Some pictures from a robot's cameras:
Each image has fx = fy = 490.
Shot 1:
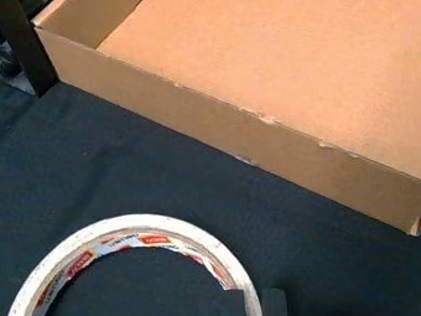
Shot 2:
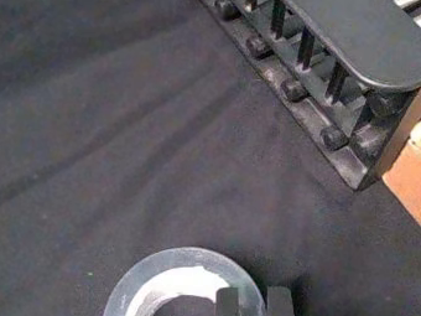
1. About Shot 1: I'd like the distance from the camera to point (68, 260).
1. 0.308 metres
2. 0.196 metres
2
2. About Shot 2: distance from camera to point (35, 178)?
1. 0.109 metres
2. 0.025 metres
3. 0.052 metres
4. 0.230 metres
4
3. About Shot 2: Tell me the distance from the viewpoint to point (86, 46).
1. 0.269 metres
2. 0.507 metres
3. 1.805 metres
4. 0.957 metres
1
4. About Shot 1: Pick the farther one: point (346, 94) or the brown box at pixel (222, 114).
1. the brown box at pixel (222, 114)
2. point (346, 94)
2
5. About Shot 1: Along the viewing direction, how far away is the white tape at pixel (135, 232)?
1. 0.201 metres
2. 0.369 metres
1
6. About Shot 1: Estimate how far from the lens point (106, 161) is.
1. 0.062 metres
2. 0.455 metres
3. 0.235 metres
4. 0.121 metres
3
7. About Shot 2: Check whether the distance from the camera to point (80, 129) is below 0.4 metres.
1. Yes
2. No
1
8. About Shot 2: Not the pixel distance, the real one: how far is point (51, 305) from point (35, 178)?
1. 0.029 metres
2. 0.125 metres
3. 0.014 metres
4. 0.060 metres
4
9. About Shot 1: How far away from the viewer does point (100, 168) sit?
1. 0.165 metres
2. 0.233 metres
2
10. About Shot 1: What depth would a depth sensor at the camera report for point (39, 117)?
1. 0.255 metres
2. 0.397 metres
1
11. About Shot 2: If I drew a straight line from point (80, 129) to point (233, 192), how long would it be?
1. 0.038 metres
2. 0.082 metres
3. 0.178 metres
2
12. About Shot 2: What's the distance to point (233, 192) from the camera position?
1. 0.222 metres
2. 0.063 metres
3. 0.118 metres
1
